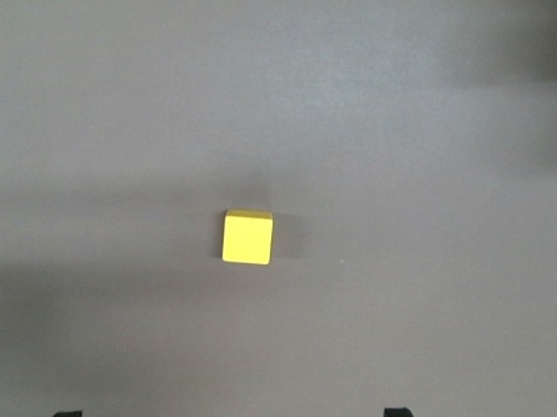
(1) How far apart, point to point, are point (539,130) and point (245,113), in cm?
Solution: 32.3 centimeters
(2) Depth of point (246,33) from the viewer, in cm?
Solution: Looks like 54.7 centimeters.
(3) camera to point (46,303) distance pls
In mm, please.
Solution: Somewhere near 595 millimeters.
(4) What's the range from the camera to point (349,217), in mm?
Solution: The depth is 582 millimeters.
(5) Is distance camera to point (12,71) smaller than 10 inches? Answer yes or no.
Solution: No.
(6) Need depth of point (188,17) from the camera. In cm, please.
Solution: 54.3 centimeters, roughly.
